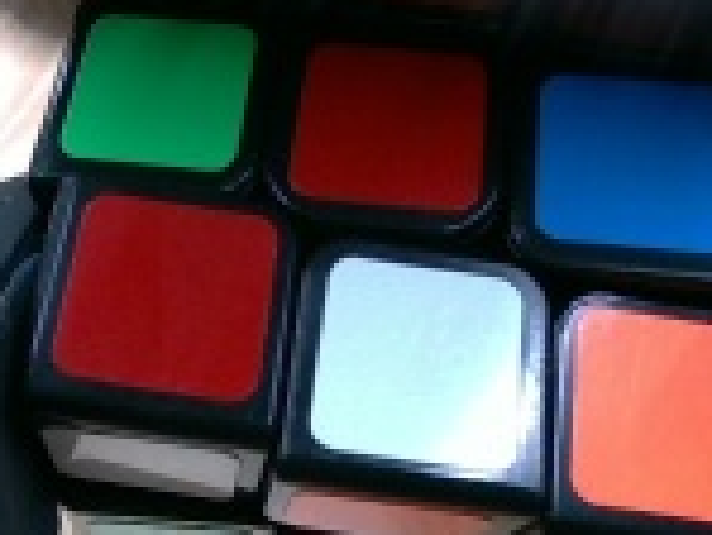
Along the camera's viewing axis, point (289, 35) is 0.091 meters out.
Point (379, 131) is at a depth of 0.089 meters.
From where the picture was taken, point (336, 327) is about 0.083 meters away.
